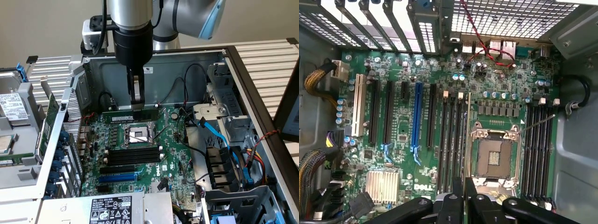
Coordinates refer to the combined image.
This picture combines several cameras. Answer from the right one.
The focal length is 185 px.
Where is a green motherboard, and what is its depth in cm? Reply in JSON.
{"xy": [400, 158], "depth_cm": 26.9}
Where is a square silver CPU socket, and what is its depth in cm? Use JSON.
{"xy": [494, 156], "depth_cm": 27.2}
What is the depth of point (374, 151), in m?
0.268
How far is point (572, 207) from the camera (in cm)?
23.4
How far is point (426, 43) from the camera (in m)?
0.227
